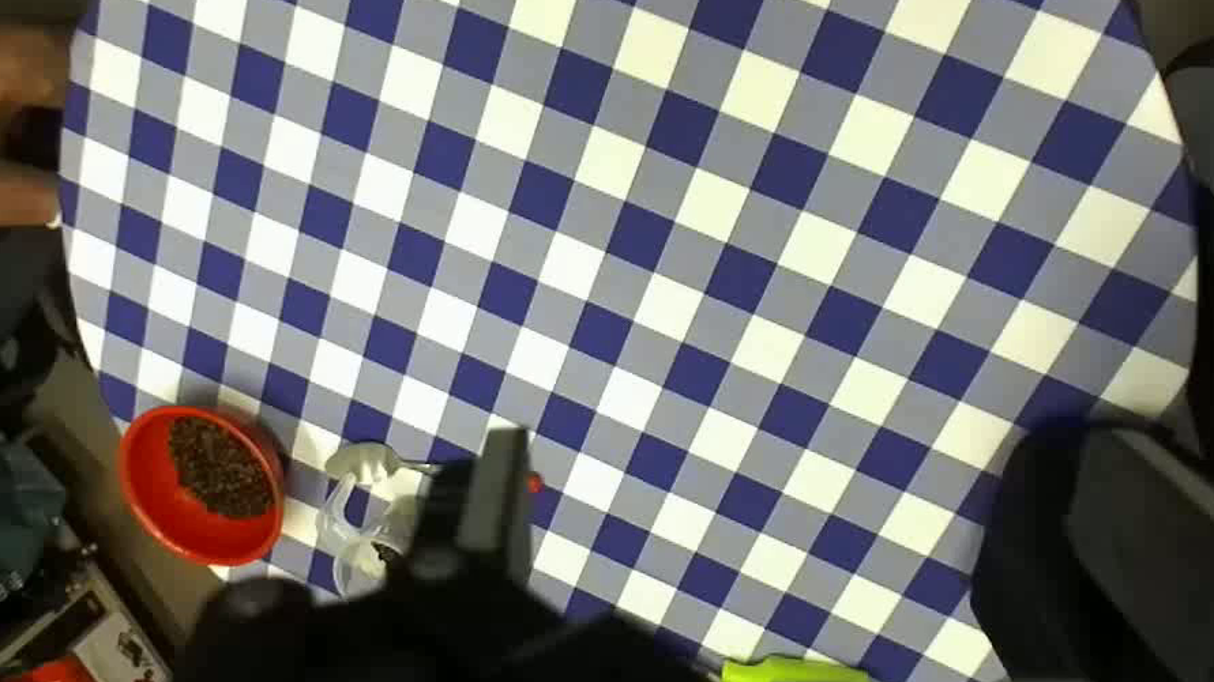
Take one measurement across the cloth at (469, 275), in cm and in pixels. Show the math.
Real size: about 90.9 cm
Opposite edges: (72, 275), (1194, 275)
Size in the image = 1194 - 72 = 1122 px
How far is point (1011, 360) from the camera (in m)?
0.70
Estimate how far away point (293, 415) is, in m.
0.91
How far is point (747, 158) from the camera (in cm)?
70.2
